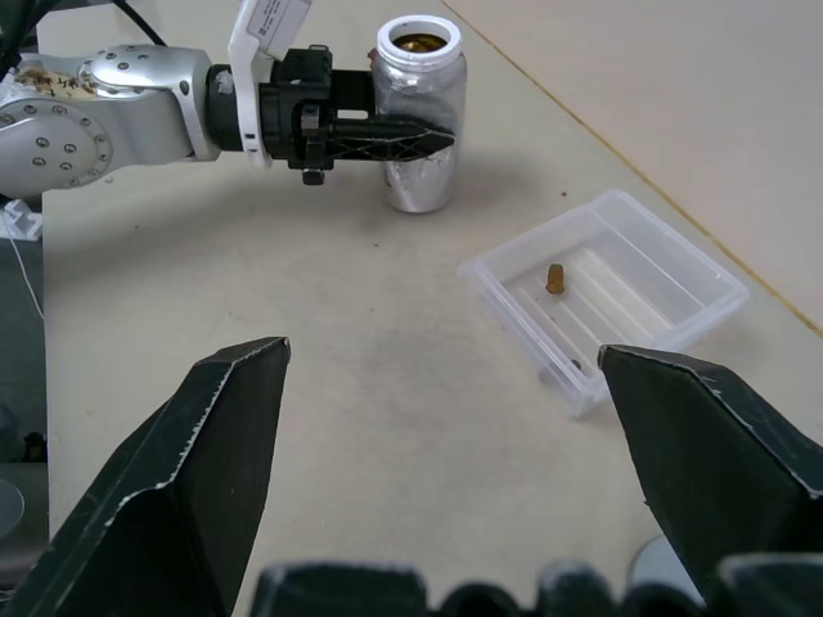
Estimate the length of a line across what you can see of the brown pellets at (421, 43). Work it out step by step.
Physical span ≈ 2.9 cm
Opposite edges: (394, 43), (445, 43)
Span in the image = 445 − 394 = 51 px
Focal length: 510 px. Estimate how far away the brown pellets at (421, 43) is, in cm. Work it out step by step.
Depth = focal length × physical span ÷ span in the image = 510 × 2.9 ÷ 51 = 29.0 cm
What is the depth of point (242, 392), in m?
0.077
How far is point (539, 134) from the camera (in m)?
0.387
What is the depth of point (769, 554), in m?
0.062
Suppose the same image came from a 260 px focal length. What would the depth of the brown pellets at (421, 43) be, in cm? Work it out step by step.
Depth = focal length × physical span ÷ span in the image = 260 × 2.9 ÷ 51 = 14.8 cm
